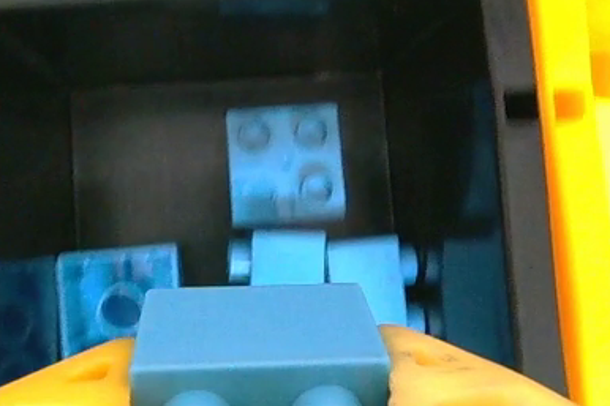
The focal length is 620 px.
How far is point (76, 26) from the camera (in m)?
0.13
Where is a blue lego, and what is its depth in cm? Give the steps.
Position in the image: (255, 367)
Endpoints: (131, 400), (386, 400)
Span in the image = 386 - 131 = 255 px
Physical span ≈ 2.9 cm
Depth = focal length × physical span / span in the image = 620 × 2.9 / 255 = 7.1 cm
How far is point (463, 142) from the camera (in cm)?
13.7
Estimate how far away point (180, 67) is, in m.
0.17
